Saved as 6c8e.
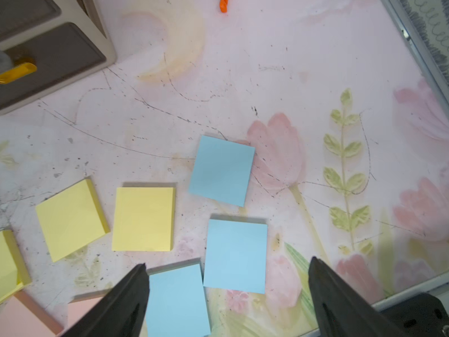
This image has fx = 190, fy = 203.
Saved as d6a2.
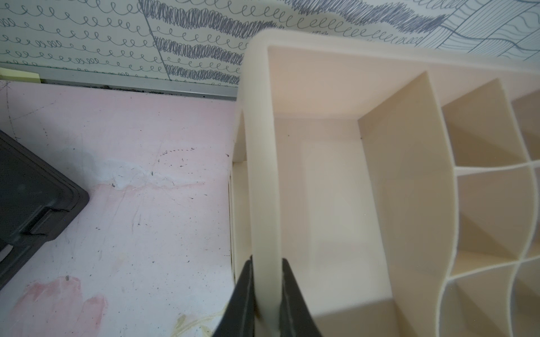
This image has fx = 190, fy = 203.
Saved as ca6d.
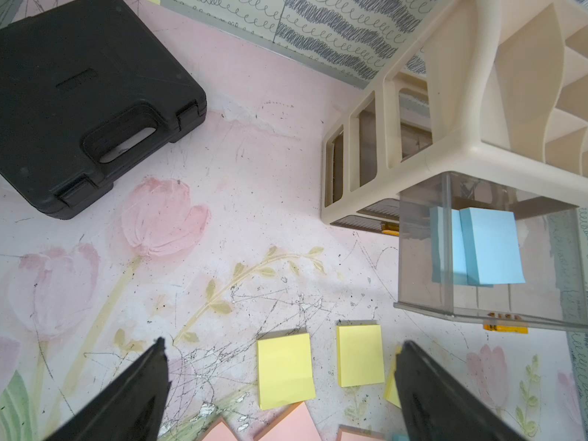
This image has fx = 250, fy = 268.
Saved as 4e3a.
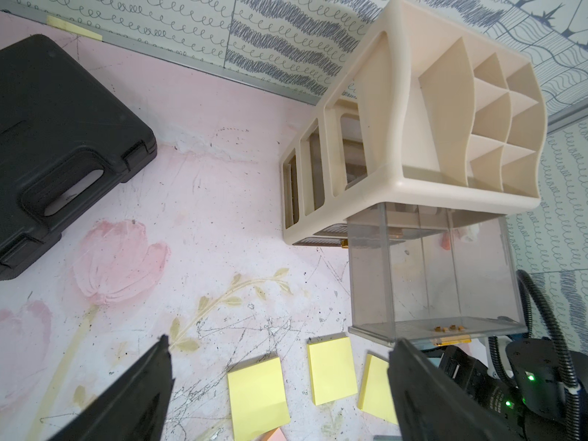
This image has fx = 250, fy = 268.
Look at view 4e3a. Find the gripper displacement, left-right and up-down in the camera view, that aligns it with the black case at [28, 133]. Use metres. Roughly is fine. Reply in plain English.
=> Slide 0.29 m left and 0.04 m up.
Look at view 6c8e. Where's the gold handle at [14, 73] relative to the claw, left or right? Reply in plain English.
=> Left!
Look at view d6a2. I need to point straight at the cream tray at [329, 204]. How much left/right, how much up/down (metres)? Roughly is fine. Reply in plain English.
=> Shift 0.04 m right and 0.01 m up.
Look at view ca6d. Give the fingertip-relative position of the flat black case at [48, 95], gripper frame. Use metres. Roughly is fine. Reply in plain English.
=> 0.26 m left, 0.07 m up and 0.24 m forward from the fingertips.
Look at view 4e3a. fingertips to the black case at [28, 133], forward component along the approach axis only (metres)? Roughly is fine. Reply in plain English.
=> About 0.23 m, forward only.
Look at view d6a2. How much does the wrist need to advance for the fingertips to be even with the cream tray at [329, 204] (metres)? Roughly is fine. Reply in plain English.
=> About 0.03 m along the axis.
